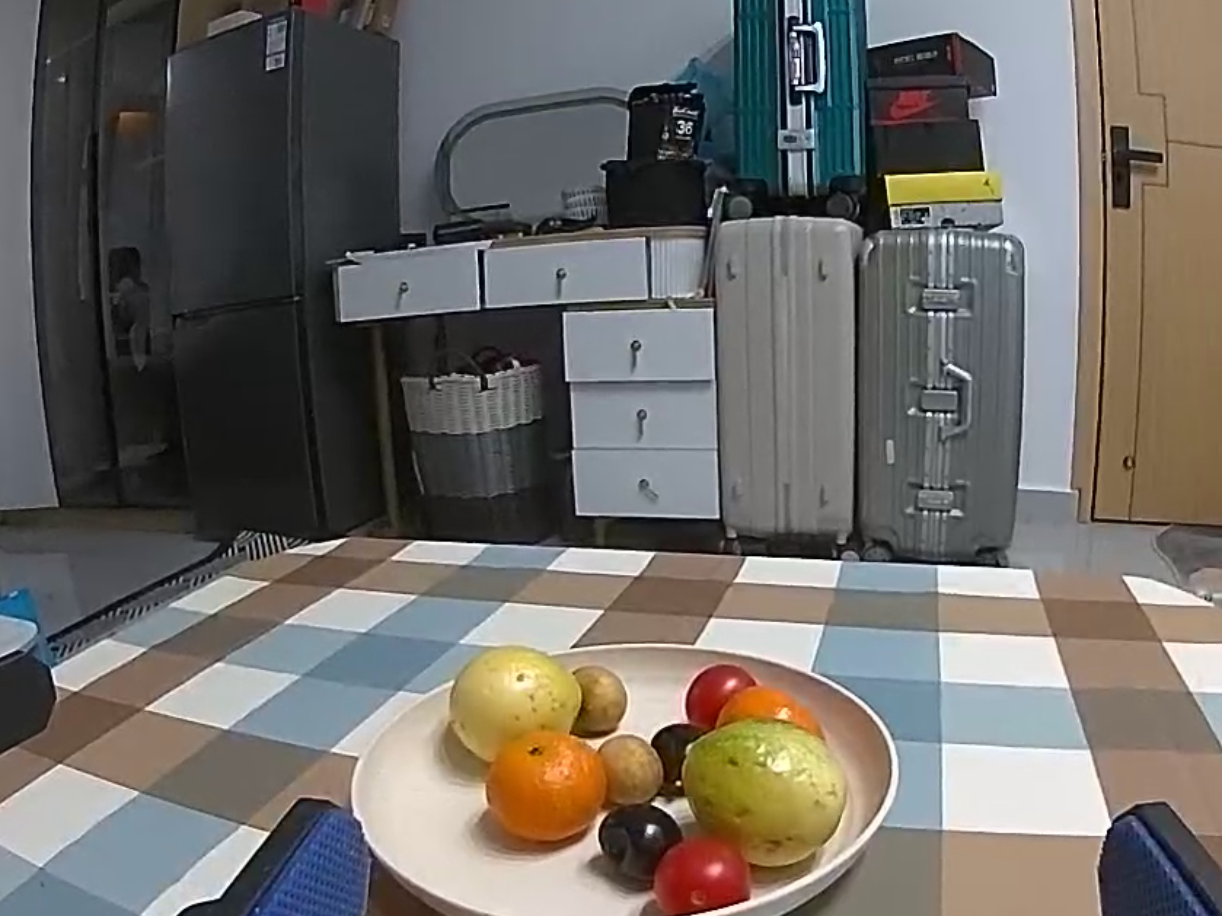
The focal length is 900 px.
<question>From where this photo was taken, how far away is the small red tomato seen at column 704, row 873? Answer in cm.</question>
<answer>22.6 cm</answer>
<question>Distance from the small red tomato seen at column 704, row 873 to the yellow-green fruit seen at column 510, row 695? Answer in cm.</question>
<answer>10.3 cm</answer>
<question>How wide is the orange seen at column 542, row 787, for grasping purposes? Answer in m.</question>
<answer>0.037 m</answer>
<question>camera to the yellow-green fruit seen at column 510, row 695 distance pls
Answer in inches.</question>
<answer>11.6 in</answer>
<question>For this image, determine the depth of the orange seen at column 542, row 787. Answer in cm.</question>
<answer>25.7 cm</answer>
